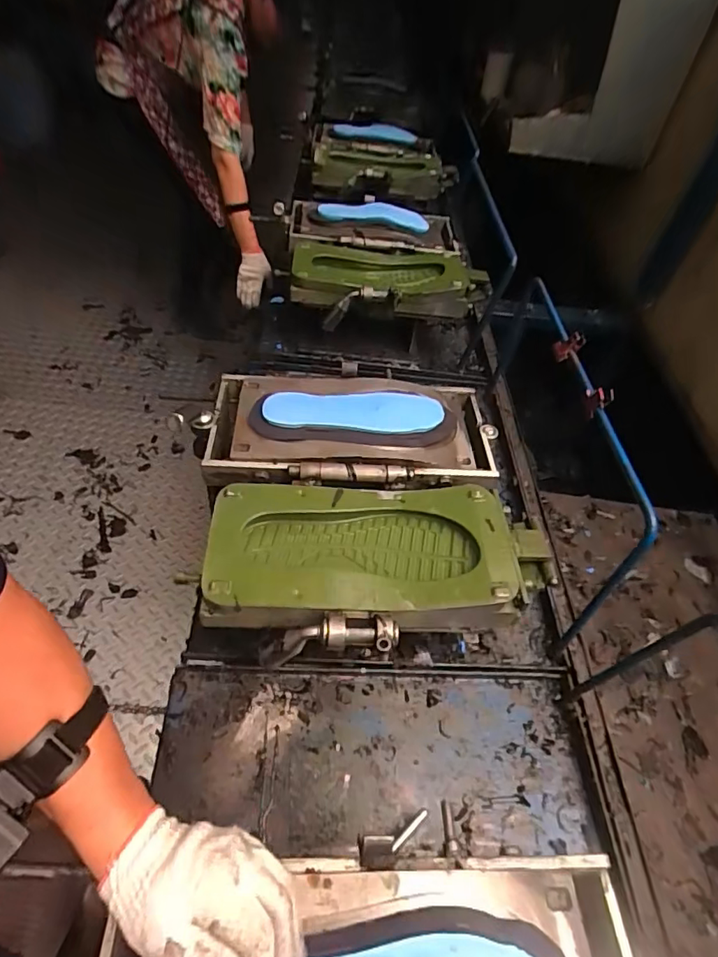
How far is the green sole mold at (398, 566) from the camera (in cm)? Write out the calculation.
Endpoints: (204, 556), (551, 556)
Physical span ~ 41.3 cm
Span in the image = 551 - 204 = 347 px
Focal length ~ 520 px
Depth = focal length * physical span / span in the image = 520 * 41.3 / 347 = 61.9 cm
